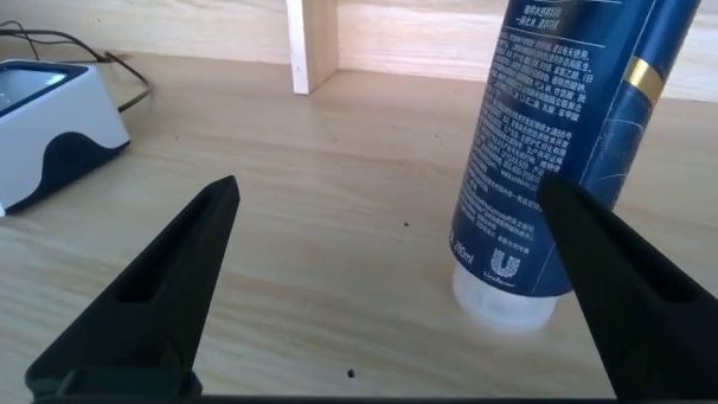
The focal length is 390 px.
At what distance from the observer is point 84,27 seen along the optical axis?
24.07 inches

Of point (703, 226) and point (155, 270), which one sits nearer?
point (155, 270)

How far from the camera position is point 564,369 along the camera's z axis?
0.164 metres

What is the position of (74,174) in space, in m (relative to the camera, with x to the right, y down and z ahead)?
(-0.209, -0.020, 0.288)

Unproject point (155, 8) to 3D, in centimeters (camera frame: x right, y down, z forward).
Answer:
(-28.6, -27.3, 55.4)

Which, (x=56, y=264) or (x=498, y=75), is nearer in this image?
(x=498, y=75)

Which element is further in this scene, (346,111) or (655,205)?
(346,111)

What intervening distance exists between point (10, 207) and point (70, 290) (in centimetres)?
9.4

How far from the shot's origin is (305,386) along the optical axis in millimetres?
160

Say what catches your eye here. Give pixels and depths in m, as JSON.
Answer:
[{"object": "tube", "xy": [566, 155], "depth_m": 0.128}]

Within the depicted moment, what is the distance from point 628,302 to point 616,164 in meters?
0.068

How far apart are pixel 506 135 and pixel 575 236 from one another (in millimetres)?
50

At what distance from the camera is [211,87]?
471 mm

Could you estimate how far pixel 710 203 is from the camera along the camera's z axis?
10.33 inches

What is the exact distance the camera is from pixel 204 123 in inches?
15.03

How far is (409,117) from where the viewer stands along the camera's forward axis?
0.386m

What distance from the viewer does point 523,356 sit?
0.555 ft

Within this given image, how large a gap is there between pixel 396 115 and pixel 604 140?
0.279 metres
